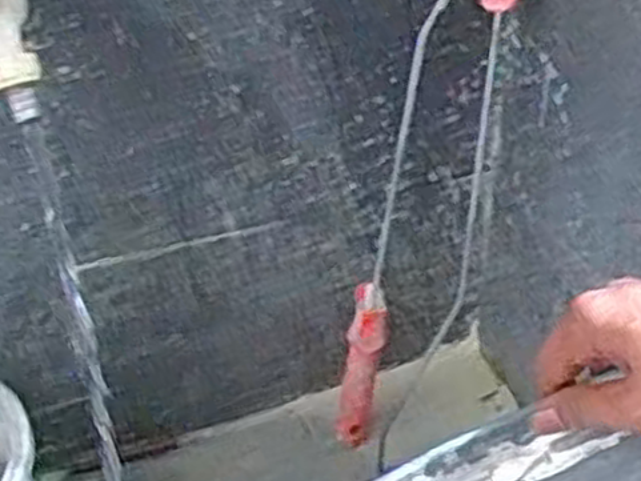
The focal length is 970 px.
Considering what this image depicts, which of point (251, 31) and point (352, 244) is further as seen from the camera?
point (352, 244)

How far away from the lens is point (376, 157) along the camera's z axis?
33.92 inches

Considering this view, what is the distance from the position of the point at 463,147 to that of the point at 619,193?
196mm

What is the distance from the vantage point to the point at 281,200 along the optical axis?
85.5 centimetres

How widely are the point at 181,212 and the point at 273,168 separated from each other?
8.7cm

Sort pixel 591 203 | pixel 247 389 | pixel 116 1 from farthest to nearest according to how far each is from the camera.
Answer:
1. pixel 247 389
2. pixel 591 203
3. pixel 116 1

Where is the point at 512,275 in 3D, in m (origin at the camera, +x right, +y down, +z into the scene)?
(0.181, 0.032, 0.930)

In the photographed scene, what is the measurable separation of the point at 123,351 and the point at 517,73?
1.405 feet

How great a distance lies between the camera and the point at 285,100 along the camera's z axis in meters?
0.80

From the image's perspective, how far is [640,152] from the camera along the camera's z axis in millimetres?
699

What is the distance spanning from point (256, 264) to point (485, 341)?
0.26 metres

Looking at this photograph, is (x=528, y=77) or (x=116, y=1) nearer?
(x=116, y=1)

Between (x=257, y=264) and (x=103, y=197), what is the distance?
0.541 feet

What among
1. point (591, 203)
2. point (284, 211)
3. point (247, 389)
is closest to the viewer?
point (591, 203)

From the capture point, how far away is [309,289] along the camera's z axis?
92.5cm

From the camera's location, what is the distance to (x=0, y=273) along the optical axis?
79.1cm

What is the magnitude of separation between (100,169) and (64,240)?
70 millimetres

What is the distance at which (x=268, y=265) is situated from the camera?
891 mm

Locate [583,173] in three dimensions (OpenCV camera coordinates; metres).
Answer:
(0.206, -0.052, 0.772)

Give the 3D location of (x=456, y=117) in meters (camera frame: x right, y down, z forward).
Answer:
(0.123, -0.111, 0.886)

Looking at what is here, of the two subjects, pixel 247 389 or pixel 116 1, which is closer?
pixel 116 1

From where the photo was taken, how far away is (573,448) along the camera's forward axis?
521mm

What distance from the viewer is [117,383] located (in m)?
0.90
